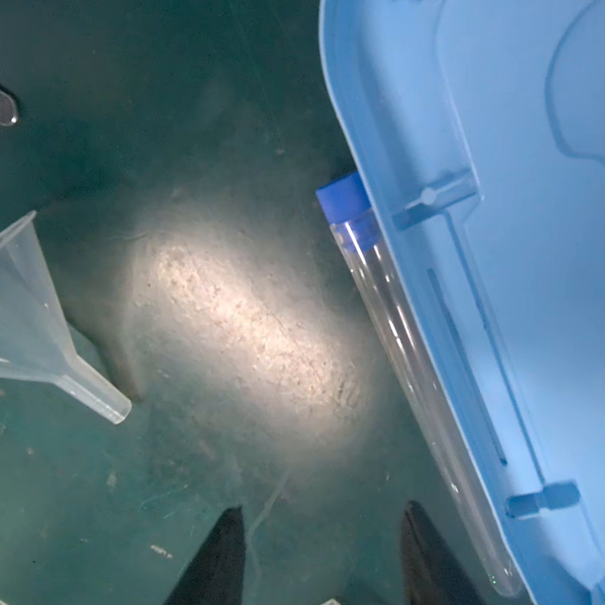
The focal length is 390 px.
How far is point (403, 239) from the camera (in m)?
0.116
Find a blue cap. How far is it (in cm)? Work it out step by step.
Pixel: (344, 200)
Edge pixels: (322, 209), (365, 190)
Size in pixels = √((365 - 322)² + (209 - 190)²) = 47 px
Physical size ≈ 1.3 cm
Depth = focal length · physical size / size in pixels = 390 · 1.3 / 47 = 10.8 cm
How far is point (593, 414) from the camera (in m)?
0.125
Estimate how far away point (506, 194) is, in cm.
10.9
